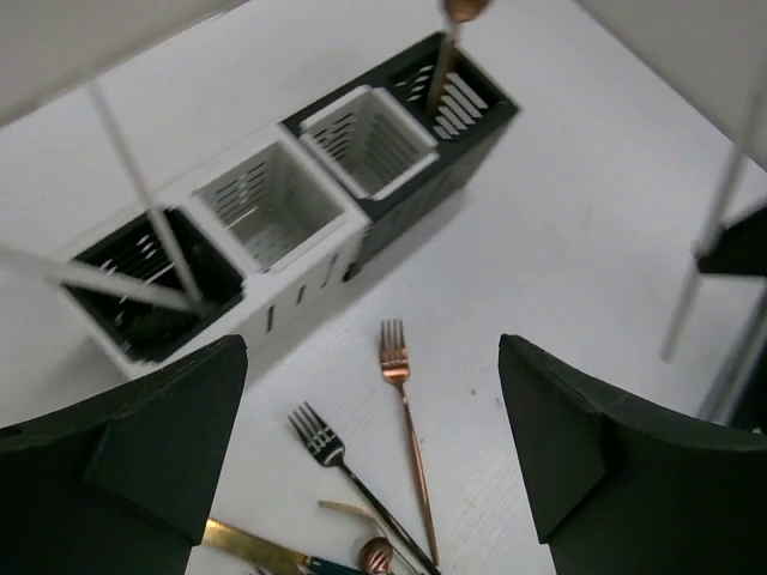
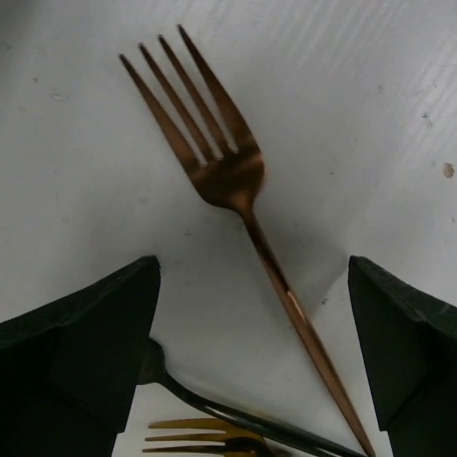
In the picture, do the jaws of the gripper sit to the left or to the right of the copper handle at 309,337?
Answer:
left
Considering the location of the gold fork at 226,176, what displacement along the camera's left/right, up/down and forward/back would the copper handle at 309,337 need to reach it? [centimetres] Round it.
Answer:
3 cm left, 7 cm up, 3 cm back
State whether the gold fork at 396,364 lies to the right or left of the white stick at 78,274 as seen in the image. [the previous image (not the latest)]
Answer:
right
